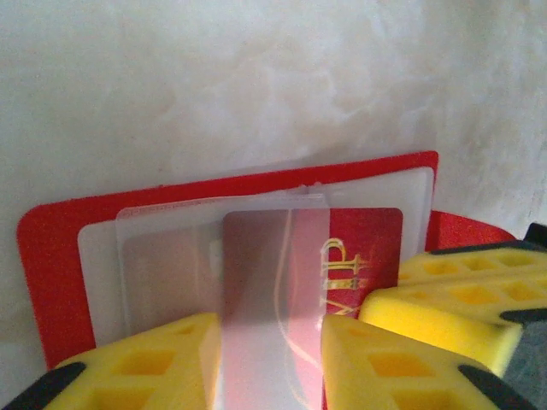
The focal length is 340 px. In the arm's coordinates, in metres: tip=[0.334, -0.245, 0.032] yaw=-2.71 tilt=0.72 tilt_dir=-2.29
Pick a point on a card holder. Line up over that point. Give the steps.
Card holder: at (51, 256)
Where the gripper would land: (260, 323)
Gap right in the picture ~ -0.048 m
Gap up in the picture ~ 0.028 m
Picture right, in the arm's axes = (cos(yaw), sin(yaw)) = (cos(-2.71), sin(-2.71)) = (-0.908, -0.418)
Picture up, in the arm's axes = (-sin(yaw), cos(yaw)) = (0.418, -0.908)
Move = gap right * picture right + gap up * picture up = -0.048 * (-0.908, -0.418) + 0.028 * (0.418, -0.908) = (0.055, -0.005) m
Goal = tip + move = (0.334, -0.245) + (0.055, -0.005) = (0.389, -0.250) m
Distance to move = sqrt(0.055**2 + (-0.005)**2) = 0.055 m
Already lined up (within 0.02 m)? 0.055 >= 0.02, so no
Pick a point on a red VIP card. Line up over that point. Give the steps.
Red VIP card: at (363, 243)
Where the gripper would land: (260, 323)
Gap right in the picture ~ 0.027 m
Gap up in the picture ~ 0.023 m
Picture right, in the arm's axes = (cos(yaw), sin(yaw)) = (cos(-2.71), sin(-2.71)) = (-0.908, -0.418)
Picture up, in the arm's axes = (-sin(yaw), cos(yaw)) = (0.418, -0.908)
Move = gap right * picture right + gap up * picture up = 0.027 * (-0.908, -0.418) + 0.023 * (0.418, -0.908) = (-0.015, -0.032) m
Goal = tip + move = (0.334, -0.245) + (-0.015, -0.032) = (0.319, -0.277) m
Distance to move = sqrt((-0.015)**2 + (-0.032)**2) = 0.035 m
Already lined up (within 0.02 m)? 0.035 >= 0.02, so no
